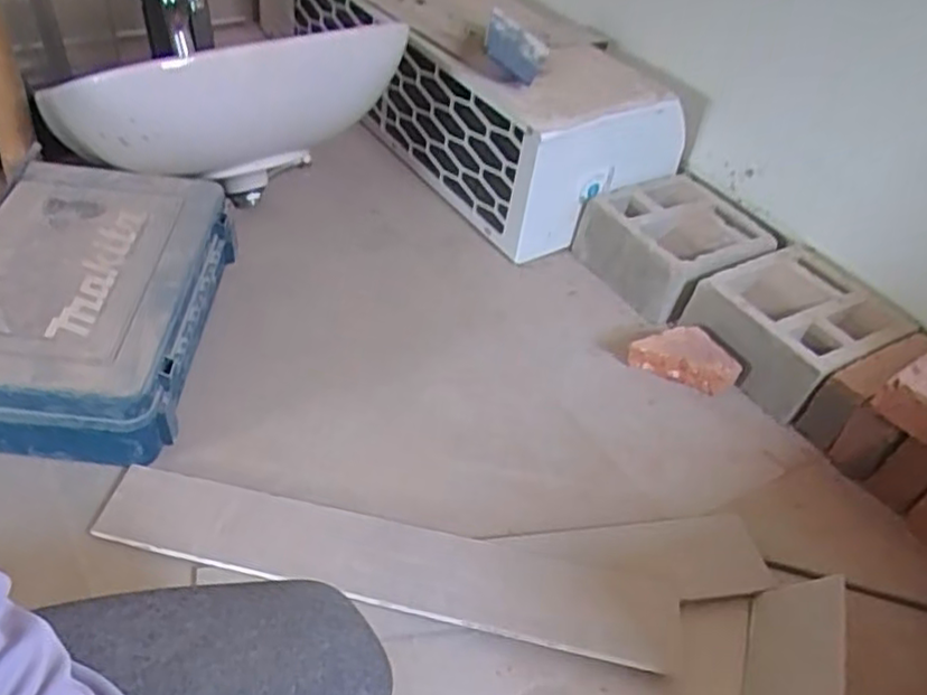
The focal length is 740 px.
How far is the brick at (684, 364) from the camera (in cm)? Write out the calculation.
Edges: (632, 341), (737, 379)
Actual span ~ 15.4 cm
Span in the image = sqrt((737 - 632)**2 + (379 - 341)**2) = 112 px
Distance from the camera = focal length * actual span / span in the image = 740 * 15.4 / 112 = 101.8 cm
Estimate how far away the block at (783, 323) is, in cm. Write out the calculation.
Edges: (702, 279), (809, 397)
Actual span ~ 22.4 cm
Span in the image = sqrt((809 - 702)**2 + (397 - 279)**2) = 159 px
Distance from the camera = focal length * actual span / span in the image = 740 * 22.4 / 159 = 104.3 cm
